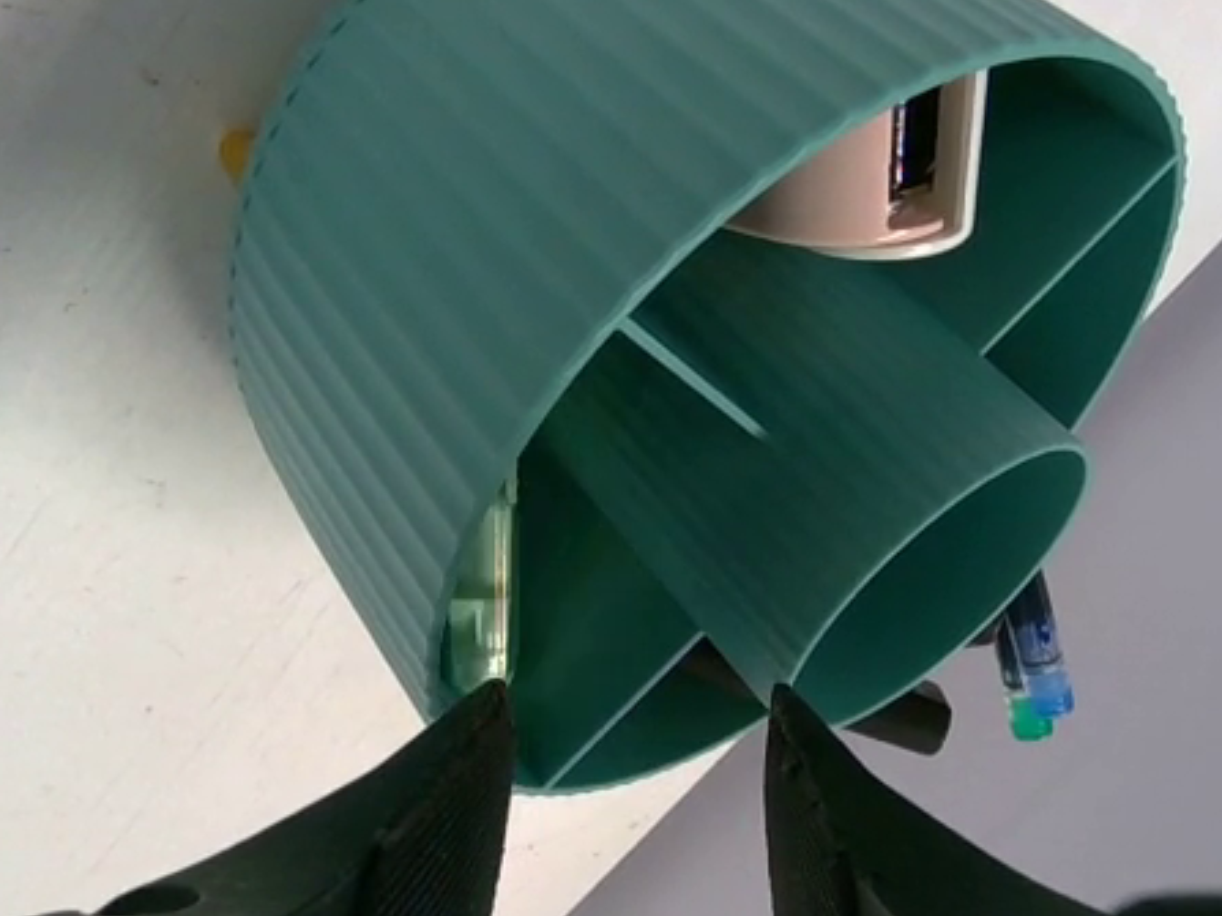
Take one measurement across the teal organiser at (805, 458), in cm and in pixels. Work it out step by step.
True span: about 15.9 cm
Opposite edges: (236, 349), (1122, 349)
Span in pixels = 1122 - 236 = 886 px
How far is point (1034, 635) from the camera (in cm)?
22.2
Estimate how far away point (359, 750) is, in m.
0.33
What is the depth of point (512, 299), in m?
0.12
